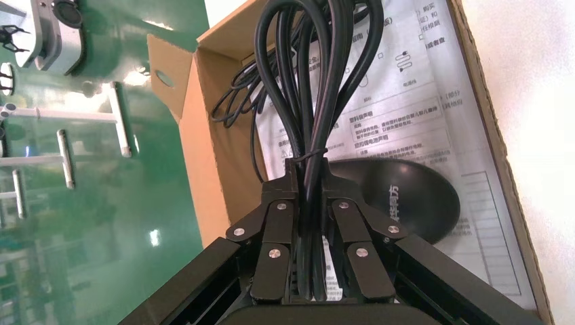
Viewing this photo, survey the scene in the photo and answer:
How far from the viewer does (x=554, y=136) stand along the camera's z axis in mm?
153

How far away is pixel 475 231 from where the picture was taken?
0.579ft

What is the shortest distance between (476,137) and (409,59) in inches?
2.48

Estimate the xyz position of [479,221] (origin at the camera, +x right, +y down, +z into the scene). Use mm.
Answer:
(114, 33, 175)

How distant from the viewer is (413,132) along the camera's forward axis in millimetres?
190

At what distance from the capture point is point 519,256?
0.17m

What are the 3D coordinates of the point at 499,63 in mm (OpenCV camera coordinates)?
(118, -57, 163)

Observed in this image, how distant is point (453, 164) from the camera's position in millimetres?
180

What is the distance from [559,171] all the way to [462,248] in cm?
6.5

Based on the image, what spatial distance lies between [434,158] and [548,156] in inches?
2.17

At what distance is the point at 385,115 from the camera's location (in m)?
0.20

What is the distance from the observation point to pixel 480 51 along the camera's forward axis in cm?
16.8

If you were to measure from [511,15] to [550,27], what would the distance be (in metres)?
0.02

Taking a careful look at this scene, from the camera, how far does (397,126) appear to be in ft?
0.64
